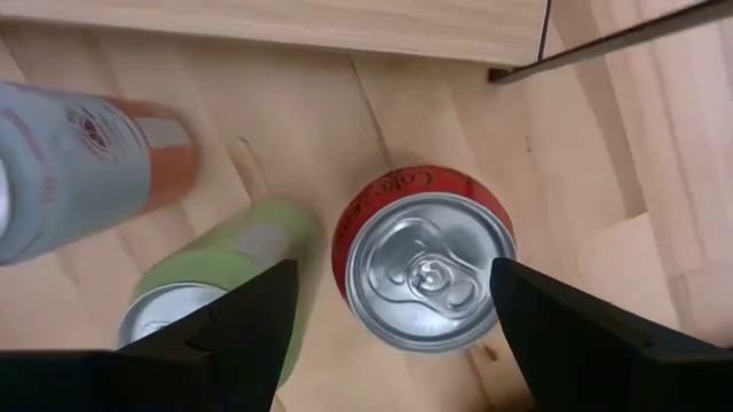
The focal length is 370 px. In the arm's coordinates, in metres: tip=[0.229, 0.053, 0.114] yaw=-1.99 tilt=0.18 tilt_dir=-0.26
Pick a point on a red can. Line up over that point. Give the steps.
Red can: at (426, 266)
Spot straight below the gripper: (396, 257)
Gap right in the image ~ 0.009 m
Gap up in the image ~ -0.004 m
Image right, in the arm's axes = (cos(yaw), sin(yaw)) = (cos(-1.99), sin(-1.99)) = (-0.407, -0.913)
Image up, in the arm's axes = (-sin(yaw), cos(yaw)) = (0.913, -0.407)
Move = gap right * image right + gap up * image up = 0.009 * (-0.407, -0.913) + (-0.004) * (0.913, -0.407) = (-0.007, -0.007) m
Goal = tip + move = (0.229, 0.053) + (-0.007, -0.007) = (0.222, 0.046) m
Length of the move = sqrt((-0.007)**2 + (-0.007)**2) = 0.010 m
Already lined up (within 0.02 m)? 0.010 < 0.02, so yes
